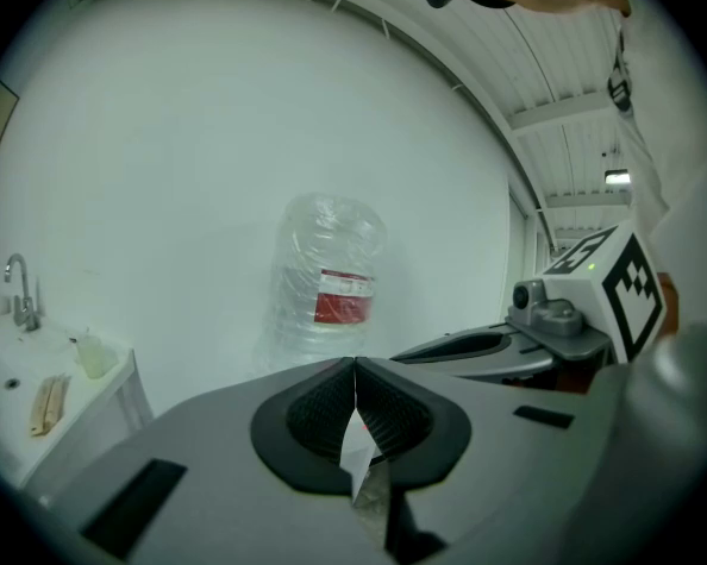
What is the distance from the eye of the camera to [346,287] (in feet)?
1.109

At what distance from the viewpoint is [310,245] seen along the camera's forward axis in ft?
1.051

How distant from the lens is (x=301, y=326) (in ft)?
1.050

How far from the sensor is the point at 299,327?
32.0 cm

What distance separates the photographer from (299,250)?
320 mm

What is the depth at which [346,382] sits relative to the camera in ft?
0.310

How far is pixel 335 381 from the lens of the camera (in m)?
0.084

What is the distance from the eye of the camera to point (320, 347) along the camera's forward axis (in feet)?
1.080

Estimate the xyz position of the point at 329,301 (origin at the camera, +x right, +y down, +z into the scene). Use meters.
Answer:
(-0.045, 0.035, 0.326)

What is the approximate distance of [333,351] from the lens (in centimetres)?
33.8
